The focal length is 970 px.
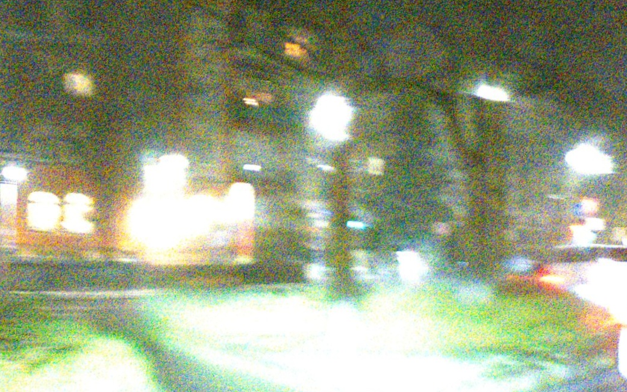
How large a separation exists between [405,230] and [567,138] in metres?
46.0

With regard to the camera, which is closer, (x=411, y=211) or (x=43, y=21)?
(x=43, y=21)

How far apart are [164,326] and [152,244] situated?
46.1m

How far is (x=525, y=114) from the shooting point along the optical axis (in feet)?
56.4

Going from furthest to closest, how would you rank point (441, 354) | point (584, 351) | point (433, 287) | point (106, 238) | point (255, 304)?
1. point (106, 238)
2. point (433, 287)
3. point (255, 304)
4. point (584, 351)
5. point (441, 354)

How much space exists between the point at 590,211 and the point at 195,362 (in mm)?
30768

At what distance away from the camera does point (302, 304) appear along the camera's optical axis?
15.2 metres

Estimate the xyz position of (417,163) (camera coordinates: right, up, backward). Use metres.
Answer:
(7.45, 2.20, -69.70)

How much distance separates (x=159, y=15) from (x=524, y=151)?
10.7 m

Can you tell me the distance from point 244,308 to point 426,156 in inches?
2229

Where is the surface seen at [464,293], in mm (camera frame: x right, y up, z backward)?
(2820, -1738, -18018)

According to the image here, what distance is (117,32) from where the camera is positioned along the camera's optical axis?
41.7 feet

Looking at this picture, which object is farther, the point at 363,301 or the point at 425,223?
the point at 425,223

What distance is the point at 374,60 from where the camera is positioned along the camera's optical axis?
11.0 metres

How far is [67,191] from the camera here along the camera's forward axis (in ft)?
199

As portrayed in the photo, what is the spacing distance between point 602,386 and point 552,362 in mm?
969

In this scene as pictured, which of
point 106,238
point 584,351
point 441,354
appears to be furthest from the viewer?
point 106,238

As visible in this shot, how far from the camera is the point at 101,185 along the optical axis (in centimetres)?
6028

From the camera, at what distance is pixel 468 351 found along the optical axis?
13012mm

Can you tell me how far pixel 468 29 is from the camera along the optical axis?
53.8 feet

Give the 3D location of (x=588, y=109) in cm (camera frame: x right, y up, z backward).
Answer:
(572, 172, -2020)

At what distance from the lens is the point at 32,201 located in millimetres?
60613

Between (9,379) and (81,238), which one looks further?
(81,238)
